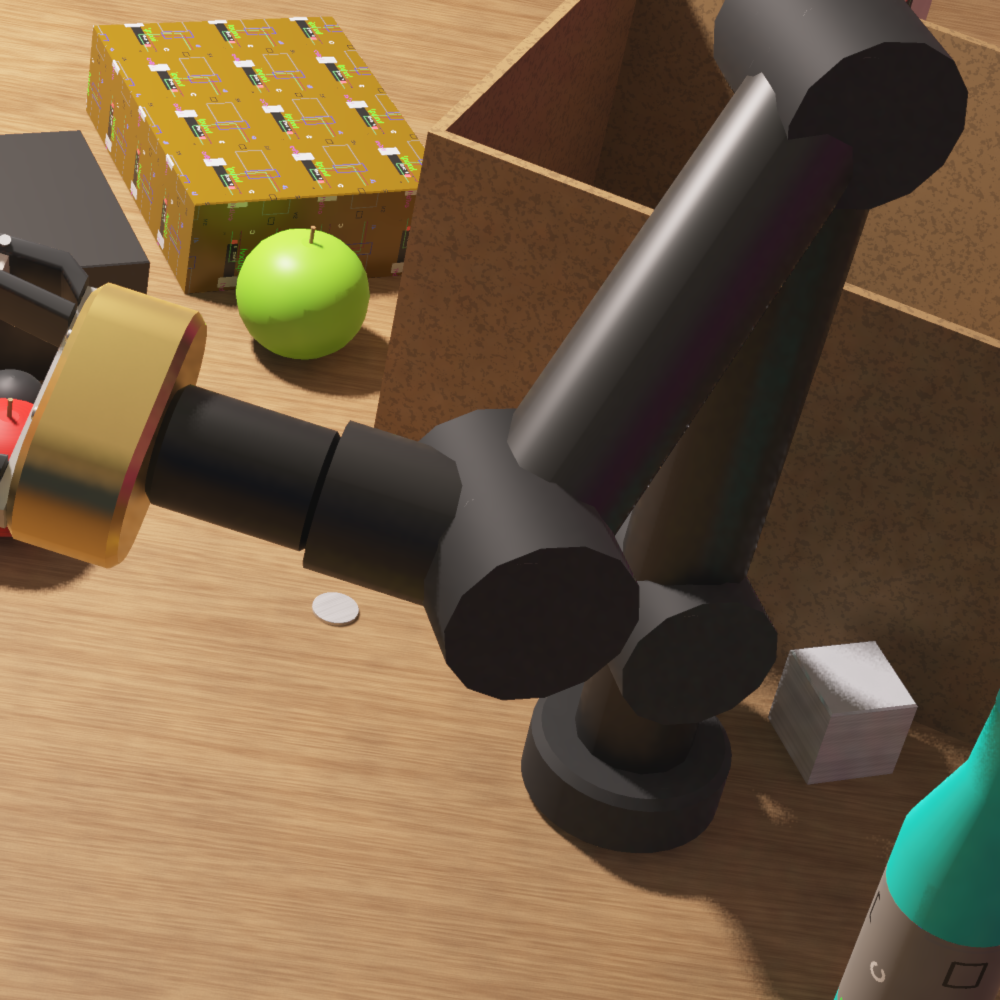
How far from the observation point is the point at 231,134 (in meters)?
1.463

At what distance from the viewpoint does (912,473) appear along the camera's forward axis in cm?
117.7

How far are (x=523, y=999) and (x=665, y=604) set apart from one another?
0.588ft

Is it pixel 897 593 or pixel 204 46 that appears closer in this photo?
pixel 897 593

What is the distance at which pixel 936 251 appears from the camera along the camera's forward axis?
144.4 cm

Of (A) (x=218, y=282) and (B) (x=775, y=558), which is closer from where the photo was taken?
(B) (x=775, y=558)

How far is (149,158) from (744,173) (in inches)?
24.92

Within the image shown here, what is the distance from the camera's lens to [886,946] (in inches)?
39.21

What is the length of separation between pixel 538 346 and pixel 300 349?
197 mm

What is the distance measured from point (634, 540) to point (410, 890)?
0.185 meters

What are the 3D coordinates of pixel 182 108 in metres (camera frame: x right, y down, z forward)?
(-0.188, -0.232, 1.476)

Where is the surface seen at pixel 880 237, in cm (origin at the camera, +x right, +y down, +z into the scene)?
(22.2, -15.3, 145.3)

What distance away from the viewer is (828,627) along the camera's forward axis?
1244 mm

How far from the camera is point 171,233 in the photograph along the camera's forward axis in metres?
1.442

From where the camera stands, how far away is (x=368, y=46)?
1707 millimetres

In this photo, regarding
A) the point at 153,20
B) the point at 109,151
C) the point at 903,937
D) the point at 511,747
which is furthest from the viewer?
the point at 153,20

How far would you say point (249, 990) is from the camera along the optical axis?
1.041 m
